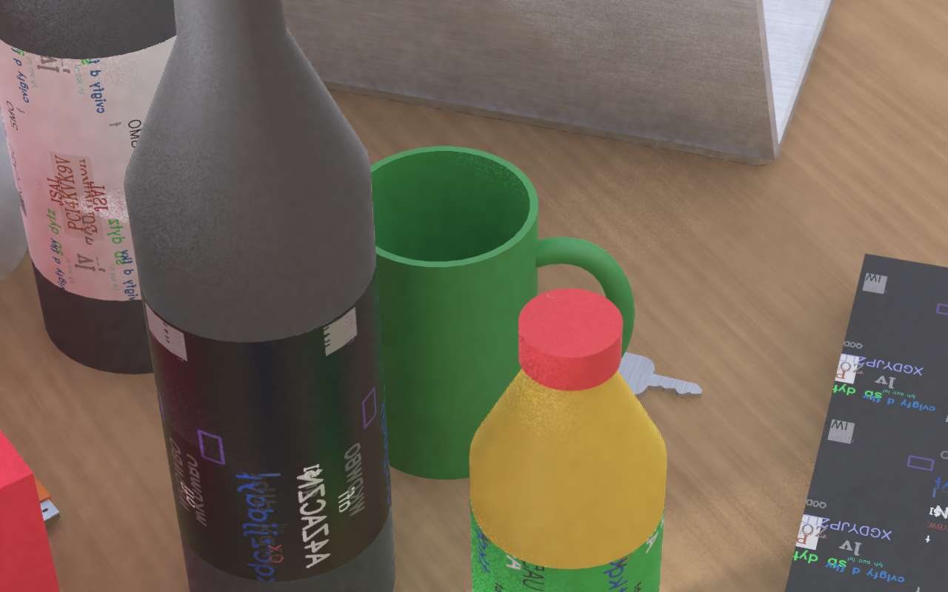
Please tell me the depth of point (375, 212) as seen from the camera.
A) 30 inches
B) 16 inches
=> A) 30 inches
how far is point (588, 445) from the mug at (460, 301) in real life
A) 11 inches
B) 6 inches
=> B) 6 inches
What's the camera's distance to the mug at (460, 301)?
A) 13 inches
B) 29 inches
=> B) 29 inches
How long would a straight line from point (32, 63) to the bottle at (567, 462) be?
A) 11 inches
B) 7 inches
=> A) 11 inches
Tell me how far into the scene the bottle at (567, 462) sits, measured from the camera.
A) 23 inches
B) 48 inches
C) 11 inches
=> A) 23 inches
